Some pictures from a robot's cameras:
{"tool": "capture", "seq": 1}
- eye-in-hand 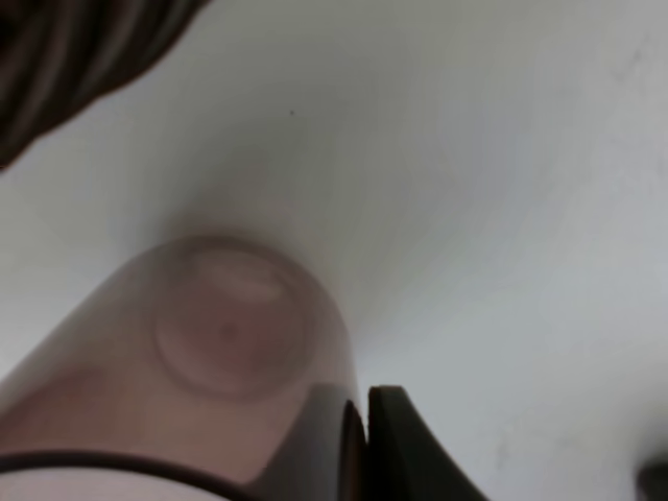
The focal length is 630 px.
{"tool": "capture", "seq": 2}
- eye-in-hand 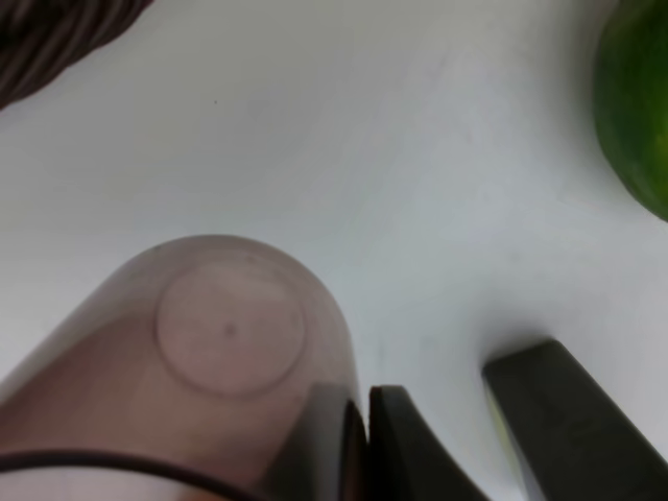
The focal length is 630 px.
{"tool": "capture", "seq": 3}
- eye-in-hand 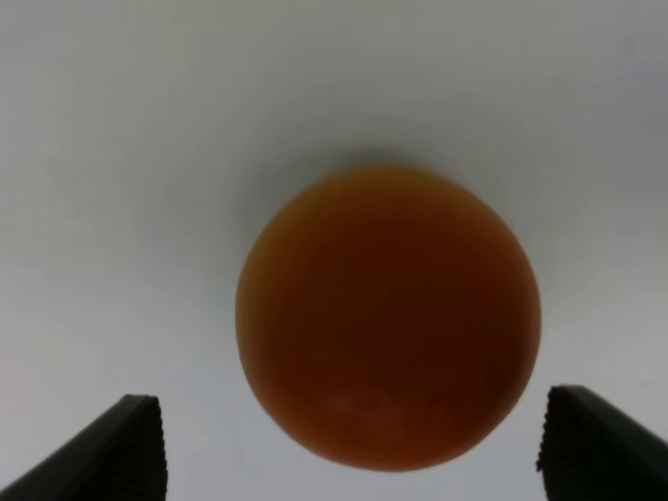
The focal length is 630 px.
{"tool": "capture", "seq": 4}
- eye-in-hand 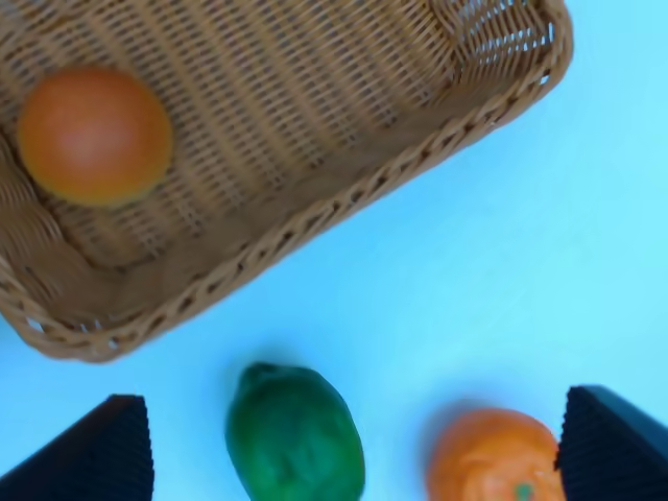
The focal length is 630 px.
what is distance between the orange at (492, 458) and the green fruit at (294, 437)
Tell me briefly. About 10cm apart.
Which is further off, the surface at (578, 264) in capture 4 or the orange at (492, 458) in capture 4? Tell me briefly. That's the surface at (578, 264) in capture 4.
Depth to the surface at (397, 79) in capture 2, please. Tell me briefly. 20cm from the camera.
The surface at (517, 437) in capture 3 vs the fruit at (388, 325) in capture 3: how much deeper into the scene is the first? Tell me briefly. 6cm more distance.
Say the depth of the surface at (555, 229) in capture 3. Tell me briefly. Estimated at 15cm.
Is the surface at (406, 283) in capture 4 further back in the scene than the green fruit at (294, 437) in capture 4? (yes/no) yes
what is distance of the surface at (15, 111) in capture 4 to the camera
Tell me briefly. 30cm, roughly.
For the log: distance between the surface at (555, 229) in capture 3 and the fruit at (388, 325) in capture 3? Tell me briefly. My estimate is 6cm.
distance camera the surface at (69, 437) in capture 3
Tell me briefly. 17cm.
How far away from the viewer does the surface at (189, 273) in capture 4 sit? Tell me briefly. About 27cm.
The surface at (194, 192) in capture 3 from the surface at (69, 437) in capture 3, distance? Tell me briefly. Around 8cm, point to point.
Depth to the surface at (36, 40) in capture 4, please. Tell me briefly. I'd say 30cm.
